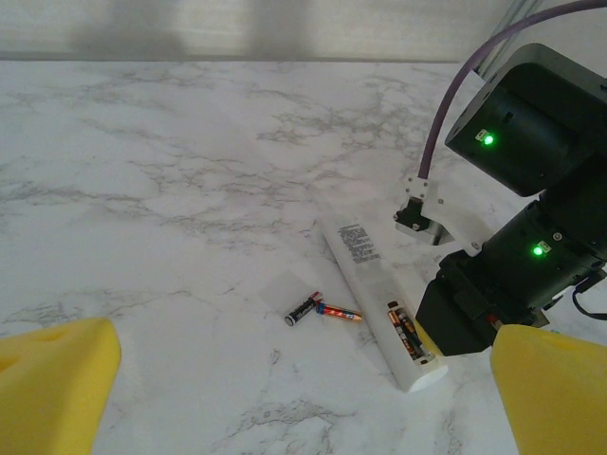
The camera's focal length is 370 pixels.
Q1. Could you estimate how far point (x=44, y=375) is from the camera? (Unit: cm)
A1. roughly 7.0 cm

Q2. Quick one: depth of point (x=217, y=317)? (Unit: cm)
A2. roughly 31.6 cm

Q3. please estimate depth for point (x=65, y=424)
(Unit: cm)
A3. roughly 7.6 cm

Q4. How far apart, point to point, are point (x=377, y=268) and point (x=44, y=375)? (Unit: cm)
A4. roughly 32.3 cm

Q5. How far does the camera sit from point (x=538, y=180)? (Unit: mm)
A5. roughly 210 mm

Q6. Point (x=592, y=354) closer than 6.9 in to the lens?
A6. yes

